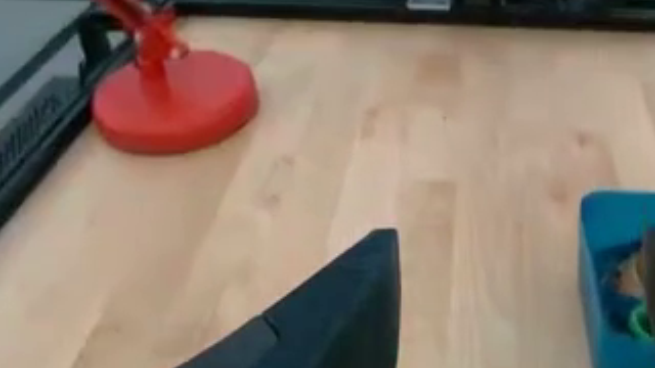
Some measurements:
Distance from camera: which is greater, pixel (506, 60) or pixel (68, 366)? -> Pixel (506, 60).
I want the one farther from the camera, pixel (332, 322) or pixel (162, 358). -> Pixel (162, 358).
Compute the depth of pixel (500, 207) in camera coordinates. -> 0.524 metres.
